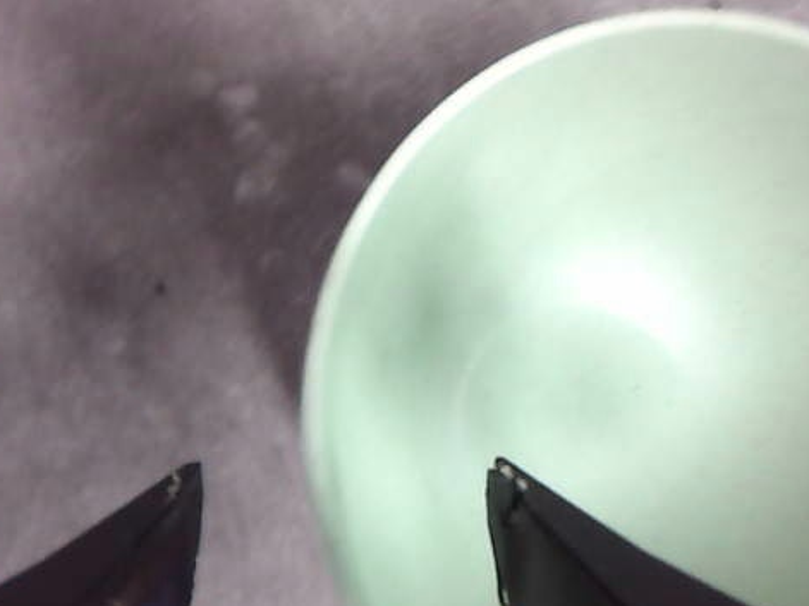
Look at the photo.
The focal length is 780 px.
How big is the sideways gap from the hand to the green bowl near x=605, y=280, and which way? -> About 74 mm to the right.
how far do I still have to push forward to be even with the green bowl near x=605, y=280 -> The green bowl near x=605, y=280 is 98 mm ahead.
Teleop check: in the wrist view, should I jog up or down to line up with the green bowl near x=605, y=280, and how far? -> Go 7 mm up.
